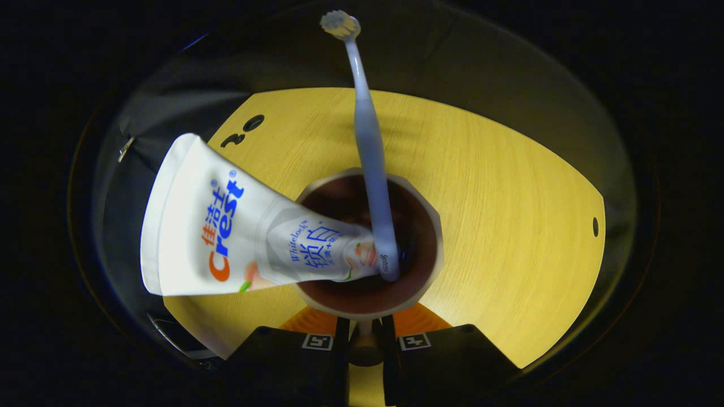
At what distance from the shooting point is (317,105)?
26.5 centimetres

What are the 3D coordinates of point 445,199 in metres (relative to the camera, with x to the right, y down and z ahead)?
(0.096, -0.011, 0.194)

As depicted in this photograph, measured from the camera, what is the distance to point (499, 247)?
16.9 cm

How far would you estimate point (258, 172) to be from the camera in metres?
0.232

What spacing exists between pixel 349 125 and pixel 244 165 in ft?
0.601

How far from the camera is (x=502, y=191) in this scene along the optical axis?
18.9 centimetres

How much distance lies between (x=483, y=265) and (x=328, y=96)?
383 mm

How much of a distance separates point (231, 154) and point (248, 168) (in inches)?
3.11

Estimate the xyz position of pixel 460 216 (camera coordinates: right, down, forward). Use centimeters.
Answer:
(11.1, 1.0, 18.6)

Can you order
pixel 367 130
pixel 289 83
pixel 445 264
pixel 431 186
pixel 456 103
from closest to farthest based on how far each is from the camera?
pixel 367 130 → pixel 445 264 → pixel 431 186 → pixel 456 103 → pixel 289 83

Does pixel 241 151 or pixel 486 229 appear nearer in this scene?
pixel 486 229

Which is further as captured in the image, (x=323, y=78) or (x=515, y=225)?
(x=323, y=78)

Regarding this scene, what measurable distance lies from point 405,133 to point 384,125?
3.5 centimetres

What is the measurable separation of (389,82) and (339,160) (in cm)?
18.8

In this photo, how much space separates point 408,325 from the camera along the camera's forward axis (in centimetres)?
7.4

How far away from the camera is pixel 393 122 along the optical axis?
0.235m

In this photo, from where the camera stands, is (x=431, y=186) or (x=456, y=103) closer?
(x=431, y=186)

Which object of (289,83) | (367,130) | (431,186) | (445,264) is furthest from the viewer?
(289,83)

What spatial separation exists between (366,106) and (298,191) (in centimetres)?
16.9

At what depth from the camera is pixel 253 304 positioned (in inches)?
6.82

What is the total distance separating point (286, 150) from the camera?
0.781 ft

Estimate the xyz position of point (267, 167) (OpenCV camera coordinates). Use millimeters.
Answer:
(-140, -68, 233)

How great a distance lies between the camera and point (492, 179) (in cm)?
19.5
